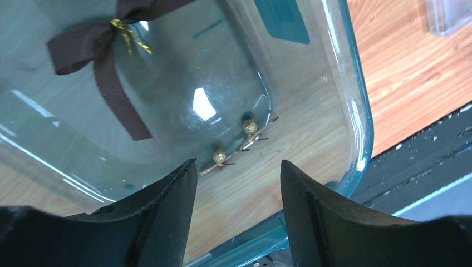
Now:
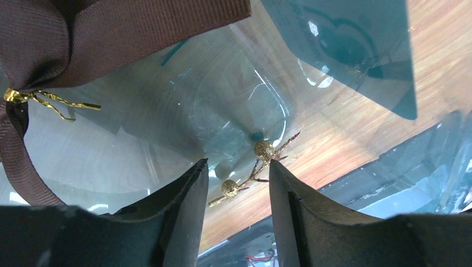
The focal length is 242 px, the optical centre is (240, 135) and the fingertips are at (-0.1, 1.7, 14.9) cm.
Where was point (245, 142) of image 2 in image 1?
[238, 120]
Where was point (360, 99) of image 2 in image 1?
[332, 98]
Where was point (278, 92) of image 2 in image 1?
[267, 79]
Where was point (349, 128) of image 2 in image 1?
[322, 128]
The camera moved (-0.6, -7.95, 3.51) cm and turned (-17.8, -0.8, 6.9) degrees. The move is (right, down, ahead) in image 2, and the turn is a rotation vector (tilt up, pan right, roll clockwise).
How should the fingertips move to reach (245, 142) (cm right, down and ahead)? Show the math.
Match in image 1: (238, 120)
Lens distortion: small
Corrected for the turn = (238, 120) rotated by (17.8, 0.8, -6.9) degrees = (235, 41)
Parallax in y = 41 - 142 = -101 px
Pixels from centre = 41 - 135 = -94 px
Depth = (focal length * move down - pixels from centre * move ahead) / parallax = (242 * (-7.95) - (-94) * 3.51) / (-101) = (-1923.9 - (-329.94)) / (-101) = -1593.96 / (-101) = 15.8 cm
Right of the camera = (x - centre x) * depth / focal length = (245 - 240) * 15.8 / 242 = 0.3 cm
Down from the camera = (y - centre y) * depth / focal length = (142 - 135) * 15.8 / 242 = 0.5 cm
Offset = (right, down, depth) - fingertips = (0.3, 0.5, 15.8) - (-0.1, 1.7, 14.9) = (0.4, -1.2, 0.9) cm
Between the fingers? maybe
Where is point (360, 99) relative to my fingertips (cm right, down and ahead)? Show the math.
Match in image 1: (332, 98)
Lens distortion: small
Corrected for the turn = (332, 98) rotated by (17.8, 0.8, -6.9) degrees = (336, 1)
Parallax in y = 1 - 99 = -98 px
Pixels from centre = 1 - 135 = -134 px
Depth = (focal length * move down - pixels from centre * move ahead) / parallax = (242 * (-7.95) - (-134) * 3.51) / (-98) = (-1923.9 - (-470.34)) / (-98) = -1453.56 / (-98) = 14.8 cm
Right of the camera = (x - centre x) * depth / focal length = (360 - 240) * 14.8 / 242 = 7.3 cm
Down from the camera = (y - centre y) * depth / focal length = (99 - 135) * 14.8 / 242 = -2.2 cm
Offset = (right, down, depth) - fingertips = (7.3, -2.2, 14.8) - (-0.1, 1.7, 14.9) = (7.4, -3.9, -0.1) cm
Between the fingers? no
